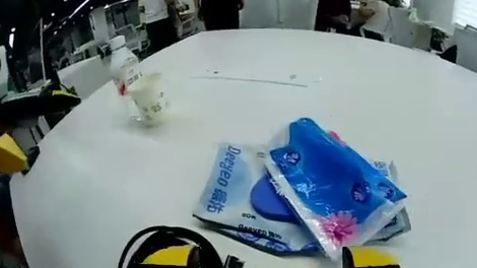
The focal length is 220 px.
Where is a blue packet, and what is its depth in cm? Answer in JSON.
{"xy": [342, 197], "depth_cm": 18.5}
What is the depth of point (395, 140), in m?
0.297
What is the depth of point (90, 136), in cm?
37.6
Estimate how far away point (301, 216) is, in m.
0.195
